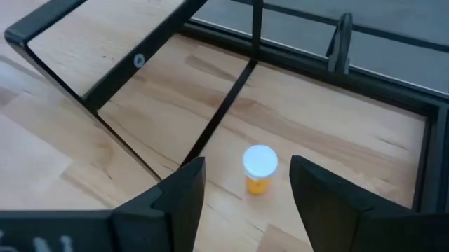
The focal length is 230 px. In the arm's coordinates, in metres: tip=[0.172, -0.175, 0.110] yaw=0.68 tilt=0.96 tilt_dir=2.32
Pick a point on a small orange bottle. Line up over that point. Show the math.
Small orange bottle: pixel (260, 168)
Where the gripper would land: (252, 218)
Gap right in the image: about 0.007 m
Gap up in the image: about 0.024 m
Image right, in the arm's axes = (cos(yaw), sin(yaw)) = (cos(0.68), sin(0.68)) = (0.778, 0.629)
Image up, in the arm's axes = (-sin(yaw), cos(yaw)) = (-0.629, 0.778)
Move = gap right * image right + gap up * image up = 0.007 * (0.778, 0.629) + 0.024 * (-0.629, 0.778) = (-0.010, 0.023) m
Goal = tip + move = (0.172, -0.175) + (-0.010, 0.023) = (0.162, -0.152) m
Length of the move = sqrt((-0.010)^2 + 0.023^2) = 0.025 m
Lined up already (within 0.02 m)? 0.025 >= 0.02, so no
